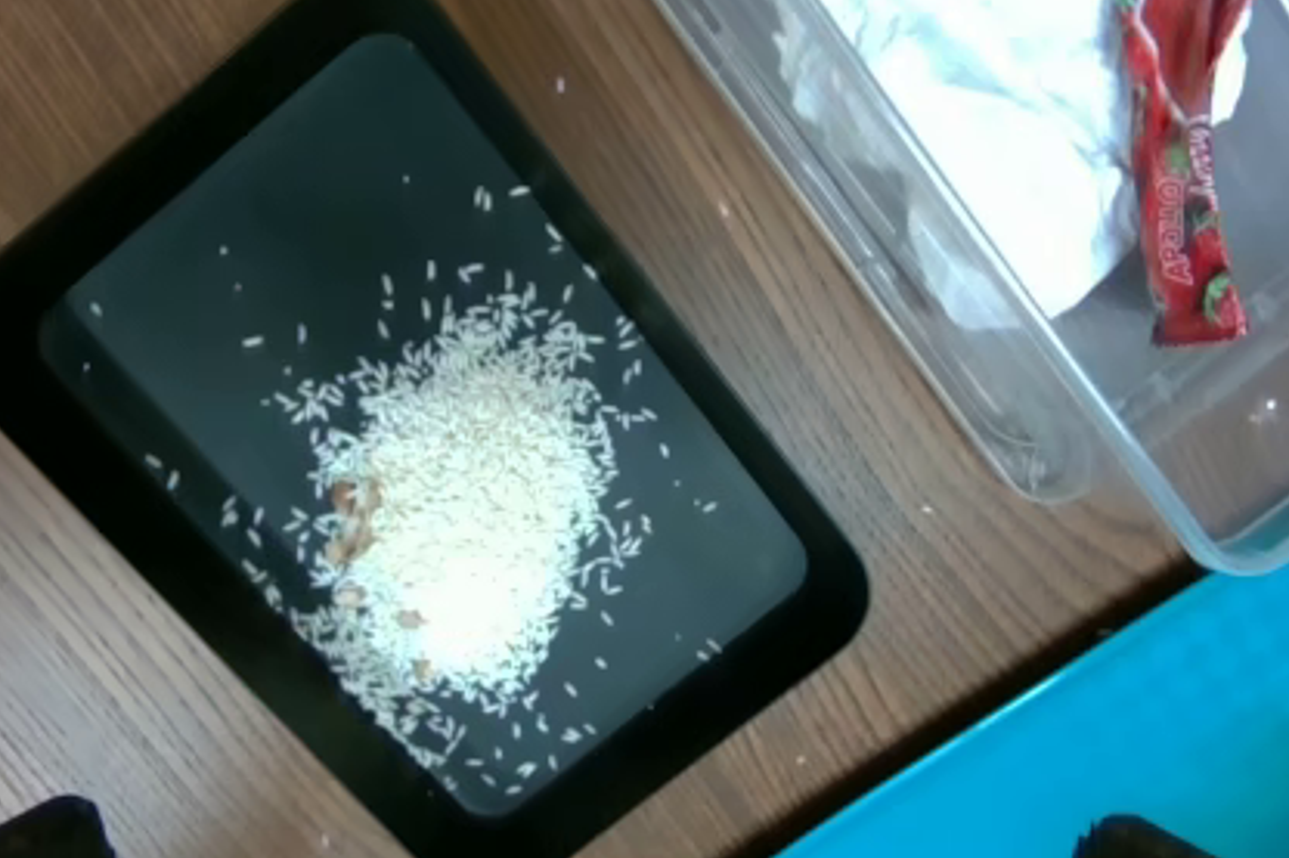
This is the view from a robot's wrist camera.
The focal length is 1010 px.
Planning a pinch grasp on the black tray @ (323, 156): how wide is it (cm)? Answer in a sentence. The black tray @ (323, 156) is roughly 20.6 centimetres across.
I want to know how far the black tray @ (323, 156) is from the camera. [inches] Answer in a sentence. Along the camera's viewing axis, the black tray @ (323, 156) is 13.4 inches out.
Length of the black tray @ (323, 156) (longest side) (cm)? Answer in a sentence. In real life, the black tray @ (323, 156) is about 29.6 centimetres long.
